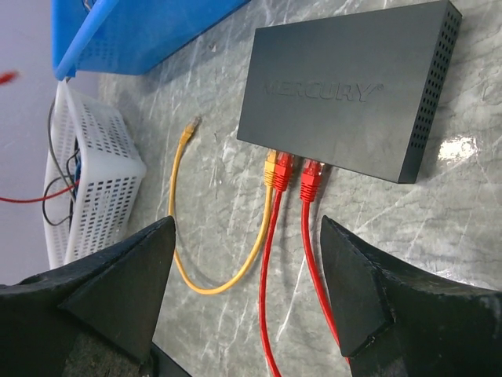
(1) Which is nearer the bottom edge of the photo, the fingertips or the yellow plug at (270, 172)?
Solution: the fingertips
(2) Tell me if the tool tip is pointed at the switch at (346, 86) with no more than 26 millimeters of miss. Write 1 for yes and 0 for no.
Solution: 0
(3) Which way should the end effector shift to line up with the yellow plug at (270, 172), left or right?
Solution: right
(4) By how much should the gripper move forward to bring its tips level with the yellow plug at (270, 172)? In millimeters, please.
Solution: approximately 102 millimeters
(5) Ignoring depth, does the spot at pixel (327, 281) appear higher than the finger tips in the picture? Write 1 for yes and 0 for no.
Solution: 0
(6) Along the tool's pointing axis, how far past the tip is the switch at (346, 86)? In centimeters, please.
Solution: approximately 10.0 centimeters
